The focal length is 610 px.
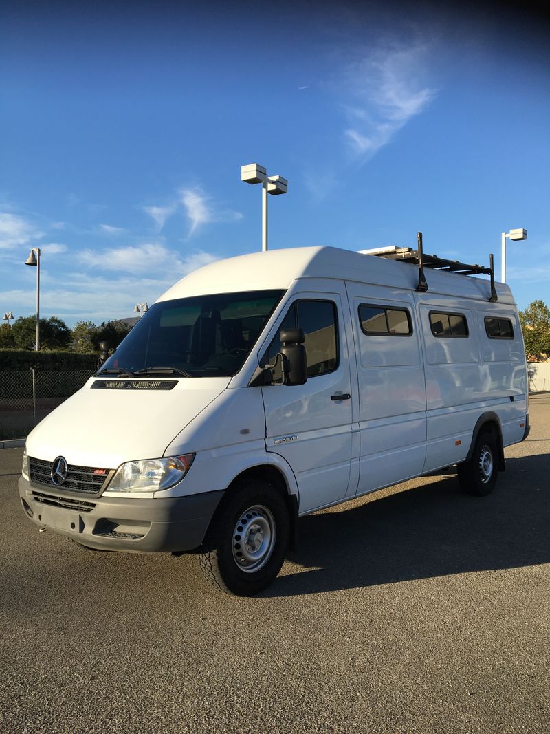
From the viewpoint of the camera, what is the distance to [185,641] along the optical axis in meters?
3.82

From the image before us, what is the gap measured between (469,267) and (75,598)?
20.5 ft

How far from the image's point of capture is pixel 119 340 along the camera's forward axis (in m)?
44.7

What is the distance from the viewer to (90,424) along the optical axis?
450 centimetres

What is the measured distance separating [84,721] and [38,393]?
2236 cm

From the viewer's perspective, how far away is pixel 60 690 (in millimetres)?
3254

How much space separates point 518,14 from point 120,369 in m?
3.91

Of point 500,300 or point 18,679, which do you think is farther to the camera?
point 500,300

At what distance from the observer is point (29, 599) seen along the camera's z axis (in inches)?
175

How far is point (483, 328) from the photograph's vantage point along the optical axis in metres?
8.18

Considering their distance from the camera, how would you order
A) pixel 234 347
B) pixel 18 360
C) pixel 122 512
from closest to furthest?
pixel 122 512, pixel 234 347, pixel 18 360

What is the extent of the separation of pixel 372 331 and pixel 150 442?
8.76ft

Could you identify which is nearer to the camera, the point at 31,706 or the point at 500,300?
the point at 31,706

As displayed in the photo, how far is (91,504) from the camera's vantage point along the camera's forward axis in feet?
13.6

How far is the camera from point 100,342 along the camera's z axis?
21.6ft

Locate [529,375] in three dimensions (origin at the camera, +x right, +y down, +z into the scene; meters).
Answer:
(14.05, 0.46, 33.78)

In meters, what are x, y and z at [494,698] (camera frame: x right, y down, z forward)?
(1.14, 1.72, 3.18)

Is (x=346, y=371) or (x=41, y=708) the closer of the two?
(x=41, y=708)

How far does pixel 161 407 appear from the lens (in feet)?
14.2

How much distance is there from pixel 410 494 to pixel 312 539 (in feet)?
8.46

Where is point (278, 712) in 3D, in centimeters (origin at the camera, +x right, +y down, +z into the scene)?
(2, 171, 304)

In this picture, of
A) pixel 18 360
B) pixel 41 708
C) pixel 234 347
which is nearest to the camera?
pixel 41 708

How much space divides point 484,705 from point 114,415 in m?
2.96
